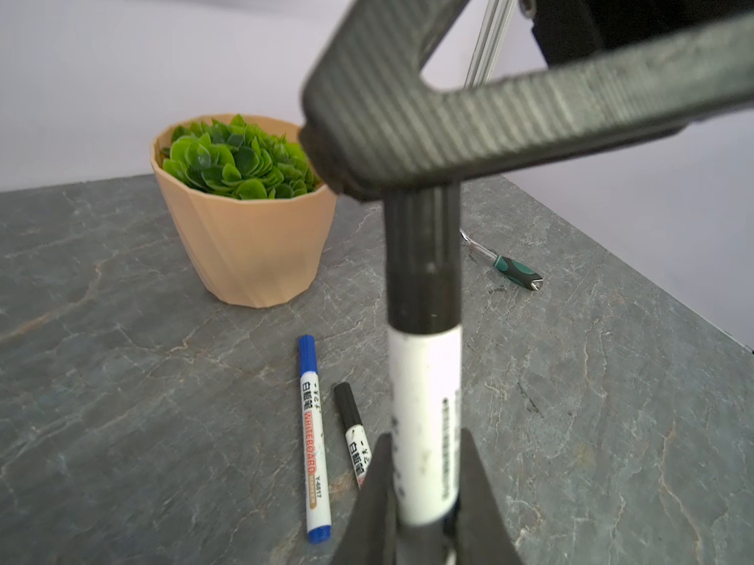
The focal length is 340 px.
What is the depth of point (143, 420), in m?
0.228
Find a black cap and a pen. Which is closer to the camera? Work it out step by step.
Black cap: at (346, 404), depth ≈ 25.7 cm
Pen: at (316, 474), depth ≈ 21.9 cm
Comparison: 21.9 < 25.7
Closer to the camera: pen
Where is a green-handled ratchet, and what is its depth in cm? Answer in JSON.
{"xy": [515, 271], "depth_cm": 42.3}
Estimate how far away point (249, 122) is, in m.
0.308
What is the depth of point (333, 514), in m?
0.217
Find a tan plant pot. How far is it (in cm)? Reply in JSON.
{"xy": [253, 242], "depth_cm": 24.6}
